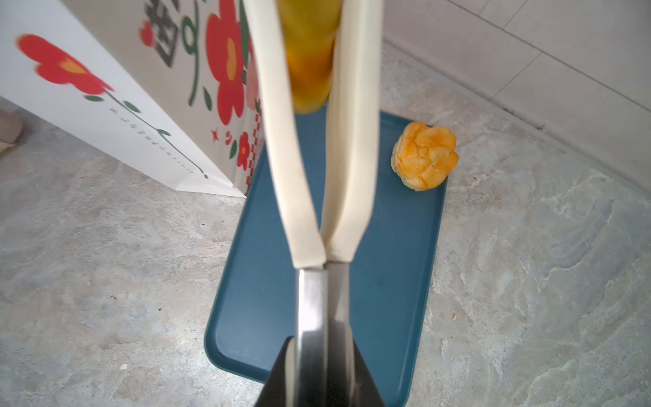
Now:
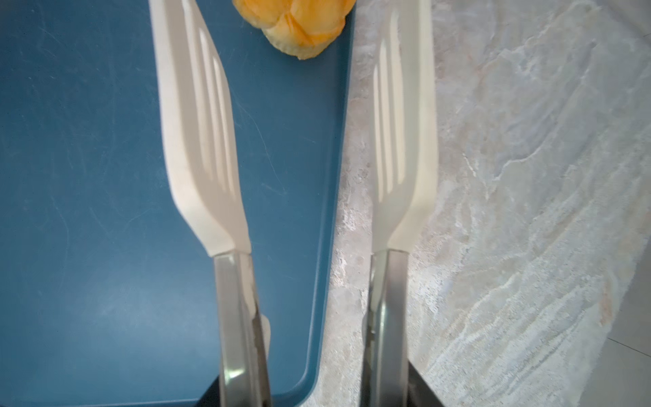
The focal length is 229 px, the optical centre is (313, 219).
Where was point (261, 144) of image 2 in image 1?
[389, 230]
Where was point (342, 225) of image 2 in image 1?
[431, 288]
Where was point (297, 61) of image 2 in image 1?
[414, 191]
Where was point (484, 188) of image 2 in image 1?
[536, 284]
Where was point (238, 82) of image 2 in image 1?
[382, 198]
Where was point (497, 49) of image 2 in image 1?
[538, 196]
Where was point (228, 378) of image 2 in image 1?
on the gripper
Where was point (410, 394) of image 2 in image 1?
on the gripper
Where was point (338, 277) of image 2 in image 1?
[426, 324]
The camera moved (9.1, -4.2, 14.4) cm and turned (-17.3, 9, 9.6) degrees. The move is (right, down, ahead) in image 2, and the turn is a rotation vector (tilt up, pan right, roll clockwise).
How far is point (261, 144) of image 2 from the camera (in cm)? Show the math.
Match in image 1: (389, 230)
Lens distortion: small
With the camera's turn undone = (389, 230) rotated by (17.3, -9, -9.6) degrees = (348, 151)
Shift in x = 348 − 261 = 87 px
Pixels from centre = 348 − 313 = 35 px
Depth = (focal length × move right − pixels from centre × move ahead) ÷ shift = (229 × 9.1 − 35 × 14.4) ÷ 87 = (2083.9 − 504) ÷ 87 = 1579.9 ÷ 87 = 18.2 cm
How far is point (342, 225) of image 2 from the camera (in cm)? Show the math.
Match in image 1: (431, 288)
Lens distortion: small
With the camera's turn undone = (431, 288) rotated by (17.3, -9, -9.6) degrees = (389, 199)
Shift in x = 389 − 342 = 47 px
Pixels from centre = 389 − 313 = 76 px
Depth = (focal length × move right − pixels from centre × move ahead) ÷ shift = (229 × 9.1 − 76 × 14.4) ÷ 47 = (2083.9 − 1094.4) ÷ 47 = 989.5 ÷ 47 = 21.1 cm
